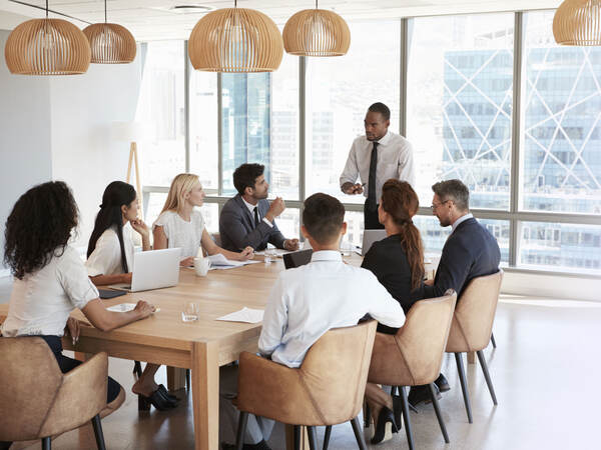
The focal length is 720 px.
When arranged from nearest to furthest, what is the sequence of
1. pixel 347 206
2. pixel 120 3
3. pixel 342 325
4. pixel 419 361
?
pixel 342 325, pixel 419 361, pixel 120 3, pixel 347 206

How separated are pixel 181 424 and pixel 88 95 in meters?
6.53

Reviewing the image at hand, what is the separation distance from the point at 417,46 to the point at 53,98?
14.8 feet

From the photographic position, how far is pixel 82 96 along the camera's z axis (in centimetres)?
948

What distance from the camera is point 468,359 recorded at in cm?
534

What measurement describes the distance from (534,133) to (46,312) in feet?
20.5

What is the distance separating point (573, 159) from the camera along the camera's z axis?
304 inches

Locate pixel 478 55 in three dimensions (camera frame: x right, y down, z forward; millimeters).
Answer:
(1997, -1907, 8083)

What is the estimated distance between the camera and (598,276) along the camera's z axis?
757 centimetres

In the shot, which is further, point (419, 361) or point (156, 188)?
point (156, 188)

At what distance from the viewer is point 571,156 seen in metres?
7.74

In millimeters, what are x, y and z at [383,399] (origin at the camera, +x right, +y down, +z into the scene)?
(428, 905, 3728)

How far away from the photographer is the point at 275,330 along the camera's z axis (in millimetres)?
2917

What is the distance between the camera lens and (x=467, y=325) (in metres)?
4.06

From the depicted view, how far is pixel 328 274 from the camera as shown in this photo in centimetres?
290

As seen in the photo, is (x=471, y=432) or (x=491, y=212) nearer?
(x=471, y=432)

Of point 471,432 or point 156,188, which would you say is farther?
point 156,188

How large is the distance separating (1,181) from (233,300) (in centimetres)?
578

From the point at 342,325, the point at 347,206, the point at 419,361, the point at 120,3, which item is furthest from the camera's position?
the point at 347,206

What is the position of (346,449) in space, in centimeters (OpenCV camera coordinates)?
(24, 118, 378)

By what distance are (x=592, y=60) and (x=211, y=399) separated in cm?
628

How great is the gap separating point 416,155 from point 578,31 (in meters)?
4.14

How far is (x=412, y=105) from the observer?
8.43 metres
